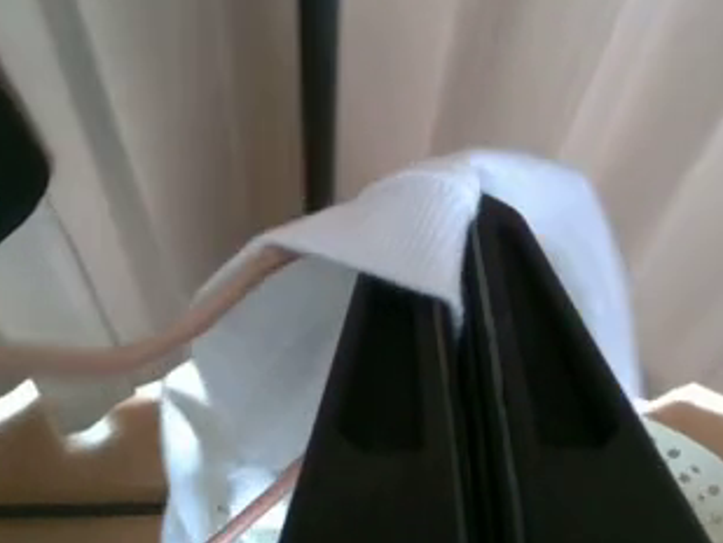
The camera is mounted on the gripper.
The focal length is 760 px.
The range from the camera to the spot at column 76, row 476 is 1287 millimetres.
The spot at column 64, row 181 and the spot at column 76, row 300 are 211 millimetres apart.
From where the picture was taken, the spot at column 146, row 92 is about 712 millimetres away.
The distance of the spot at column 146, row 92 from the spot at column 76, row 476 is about 807 millimetres.
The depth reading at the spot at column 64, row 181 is 880 millimetres.
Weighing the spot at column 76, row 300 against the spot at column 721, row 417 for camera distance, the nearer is the spot at column 76, row 300.
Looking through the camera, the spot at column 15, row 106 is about 739 millimetres away.
